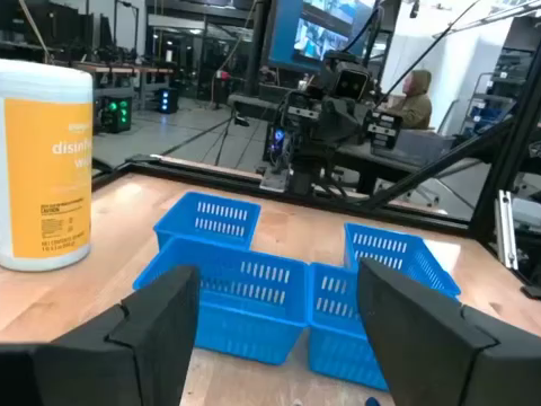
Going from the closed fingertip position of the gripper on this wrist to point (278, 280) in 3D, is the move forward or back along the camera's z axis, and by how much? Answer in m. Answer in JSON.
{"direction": "forward", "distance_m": 0.286}

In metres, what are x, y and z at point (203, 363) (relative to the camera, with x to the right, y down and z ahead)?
(-0.058, 0.139, 0.309)

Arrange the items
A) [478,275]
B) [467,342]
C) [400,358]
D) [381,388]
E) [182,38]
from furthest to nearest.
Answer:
[182,38] → [478,275] → [381,388] → [400,358] → [467,342]

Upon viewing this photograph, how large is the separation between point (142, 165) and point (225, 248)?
450 mm

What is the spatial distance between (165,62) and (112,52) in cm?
67.1

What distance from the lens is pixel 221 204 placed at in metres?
0.545

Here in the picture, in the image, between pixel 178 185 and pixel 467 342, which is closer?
pixel 467 342

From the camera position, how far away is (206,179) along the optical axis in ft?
2.475

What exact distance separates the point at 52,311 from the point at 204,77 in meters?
4.928

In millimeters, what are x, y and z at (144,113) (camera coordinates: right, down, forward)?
(-1828, -1299, 5178)

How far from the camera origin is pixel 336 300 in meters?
0.397

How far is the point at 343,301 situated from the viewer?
397 mm

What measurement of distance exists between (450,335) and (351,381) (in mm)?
292

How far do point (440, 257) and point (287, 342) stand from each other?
0.417 m

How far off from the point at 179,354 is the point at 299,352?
0.949 ft

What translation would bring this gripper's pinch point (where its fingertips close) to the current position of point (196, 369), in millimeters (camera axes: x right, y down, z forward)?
(-64, 120, 191)

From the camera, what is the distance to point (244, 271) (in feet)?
1.308

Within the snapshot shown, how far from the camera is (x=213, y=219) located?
1.802ft

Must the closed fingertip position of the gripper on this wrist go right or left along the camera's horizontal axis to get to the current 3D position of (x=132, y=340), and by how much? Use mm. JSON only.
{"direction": "left", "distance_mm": 25}

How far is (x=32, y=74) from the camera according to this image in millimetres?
318

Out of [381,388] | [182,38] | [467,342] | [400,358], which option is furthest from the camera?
[182,38]

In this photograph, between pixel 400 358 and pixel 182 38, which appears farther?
pixel 182 38

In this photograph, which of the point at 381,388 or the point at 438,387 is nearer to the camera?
the point at 438,387

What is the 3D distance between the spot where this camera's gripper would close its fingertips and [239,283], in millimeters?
305

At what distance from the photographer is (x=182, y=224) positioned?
20.10 inches

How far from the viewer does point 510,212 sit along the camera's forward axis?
2.252 feet

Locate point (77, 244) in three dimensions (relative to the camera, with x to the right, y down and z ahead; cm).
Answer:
(-22.2, 4.7, 40.1)
